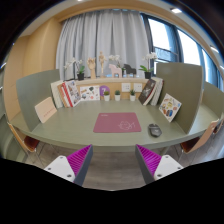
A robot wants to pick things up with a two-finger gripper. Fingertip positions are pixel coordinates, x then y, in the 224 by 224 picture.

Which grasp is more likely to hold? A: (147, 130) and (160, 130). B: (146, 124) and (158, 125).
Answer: A

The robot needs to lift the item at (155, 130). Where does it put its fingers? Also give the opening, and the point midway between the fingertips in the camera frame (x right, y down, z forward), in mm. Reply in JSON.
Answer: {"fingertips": [[147, 131], [162, 131]], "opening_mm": 90, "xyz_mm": [228, 106, 416]}

